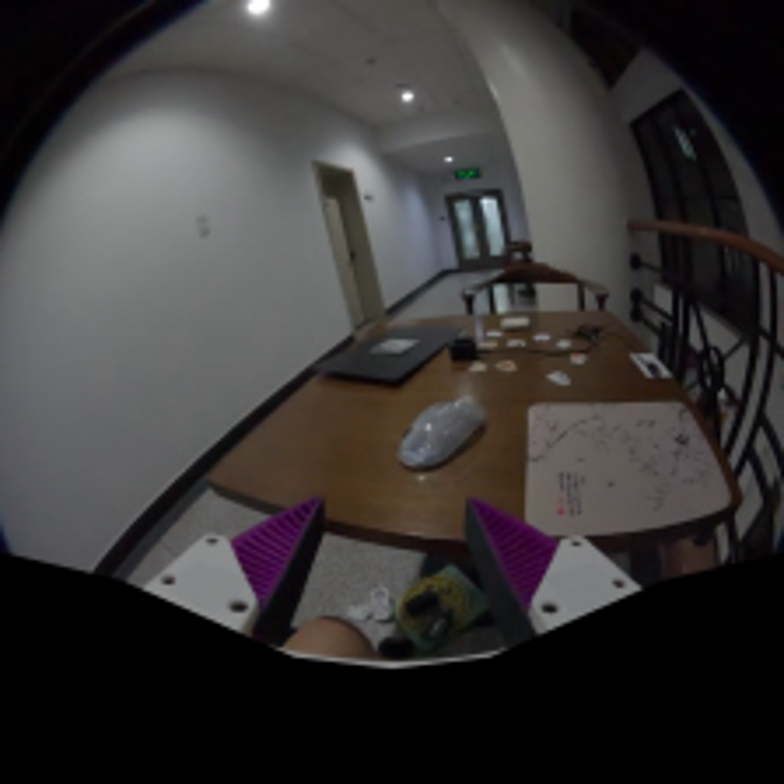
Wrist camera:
closer one? the large white sheet near (603, 460) / the long brown table near (334, 439)
[1] the long brown table
[2] the large white sheet
Answer: 2
More than 9 cm wide: is that true of the pale grey mouse near (442, 432)?
[1] Yes
[2] No
Answer: 2
Could you estimate how far the pale grey mouse near (442, 432) is from the camera?
[1] 25 cm
[2] 62 cm
[3] 39 cm
Answer: 1
